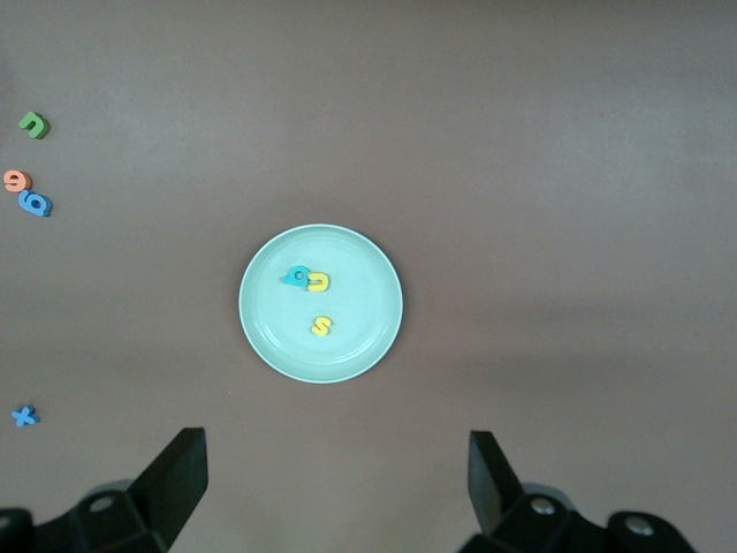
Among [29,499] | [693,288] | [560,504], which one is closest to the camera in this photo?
[560,504]

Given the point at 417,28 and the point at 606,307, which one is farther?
the point at 606,307

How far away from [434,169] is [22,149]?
1.626ft

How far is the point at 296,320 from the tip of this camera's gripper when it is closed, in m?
0.409

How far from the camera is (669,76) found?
0.525 m

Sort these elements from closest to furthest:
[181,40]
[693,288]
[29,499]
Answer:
1. [181,40]
2. [693,288]
3. [29,499]

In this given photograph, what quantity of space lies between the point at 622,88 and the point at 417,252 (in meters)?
0.312

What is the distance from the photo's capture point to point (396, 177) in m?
0.542

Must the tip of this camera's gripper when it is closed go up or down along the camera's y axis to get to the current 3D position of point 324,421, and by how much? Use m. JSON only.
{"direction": "down", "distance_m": 0.131}

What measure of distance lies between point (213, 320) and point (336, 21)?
1.283 feet

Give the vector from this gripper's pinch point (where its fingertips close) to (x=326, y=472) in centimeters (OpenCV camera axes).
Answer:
(-5.1, 20.8, 44.7)

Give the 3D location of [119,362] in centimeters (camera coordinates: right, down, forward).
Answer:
(-33.0, 11.0, 57.9)

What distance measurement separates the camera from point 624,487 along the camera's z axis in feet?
2.034

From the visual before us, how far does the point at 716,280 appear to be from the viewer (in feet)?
1.868

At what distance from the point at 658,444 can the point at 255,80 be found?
2.327 ft

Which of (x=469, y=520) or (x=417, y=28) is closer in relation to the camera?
(x=417, y=28)

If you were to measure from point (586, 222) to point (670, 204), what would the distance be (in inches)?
4.23

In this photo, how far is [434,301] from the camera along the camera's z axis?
0.569 metres

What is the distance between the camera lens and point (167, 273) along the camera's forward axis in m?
0.559

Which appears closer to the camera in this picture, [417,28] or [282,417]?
[417,28]

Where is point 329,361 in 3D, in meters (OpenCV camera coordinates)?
(-0.053, 0.106, 0.571)

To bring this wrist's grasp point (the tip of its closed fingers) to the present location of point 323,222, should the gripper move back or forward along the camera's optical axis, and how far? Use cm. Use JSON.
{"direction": "forward", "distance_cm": 38.6}

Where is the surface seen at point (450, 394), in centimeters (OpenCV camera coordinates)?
(10.5, 15.4, 59.1)

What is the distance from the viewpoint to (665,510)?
0.627m

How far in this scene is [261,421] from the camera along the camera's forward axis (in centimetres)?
59.6

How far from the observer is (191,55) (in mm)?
514

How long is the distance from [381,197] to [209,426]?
38.1 centimetres
